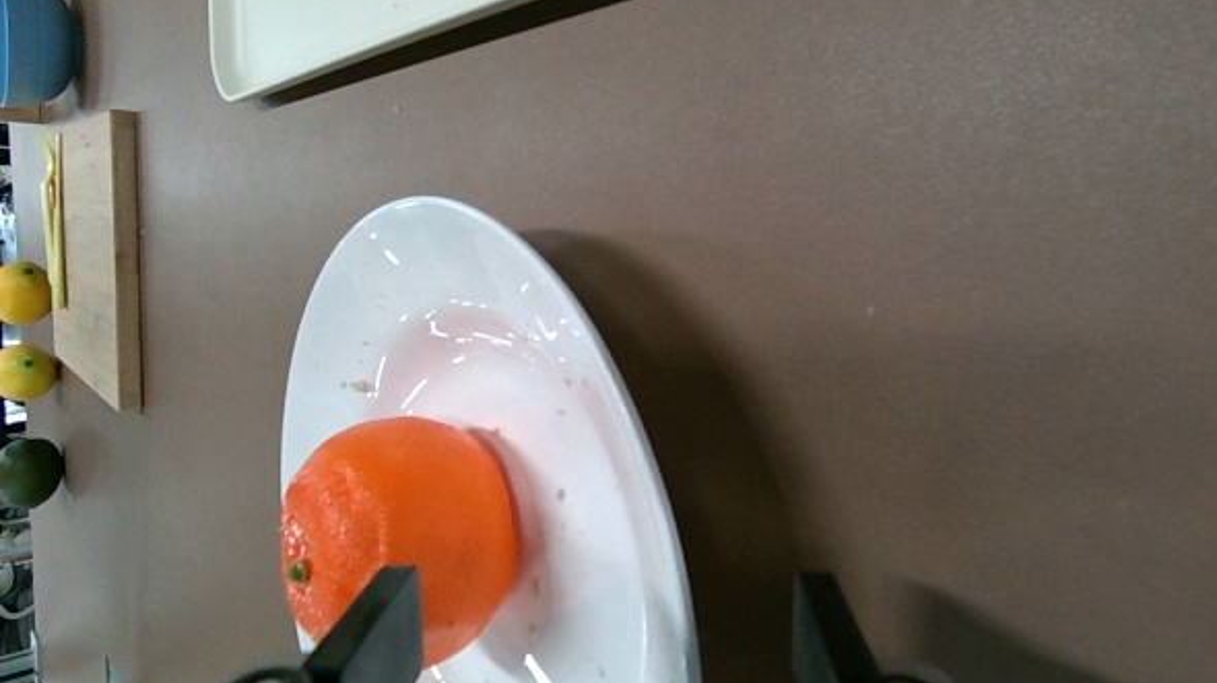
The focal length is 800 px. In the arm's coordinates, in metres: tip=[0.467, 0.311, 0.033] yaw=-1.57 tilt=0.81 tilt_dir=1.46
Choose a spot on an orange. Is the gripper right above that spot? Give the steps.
Orange: pixel (401, 535)
Where the gripper would land: (739, 553)
Error right in the image ≈ -0.079 m
Error up in the image ≈ -0.002 m
Image right, in the arm's axes = (cos(yaw), sin(yaw)) = (cos(-1.57), sin(-1.57)) = (0.001, -1.000)
Image up, in the arm's axes = (-sin(yaw), cos(yaw)) = (1.000, 0.001)
Move = error right × image right + error up × image up = -0.079 × (0.001, -1.000) + (-0.002) × (1.000, 0.001) = (-0.002, 0.079) m
New position = tip + move = (0.467, 0.311) + (-0.002, 0.079) = (0.465, 0.390) m
Distance to move = √((-0.002)² + 0.079²) = 0.079 m
Lined up (within 0.02 m)? 0.079 ≥ 0.02, so no
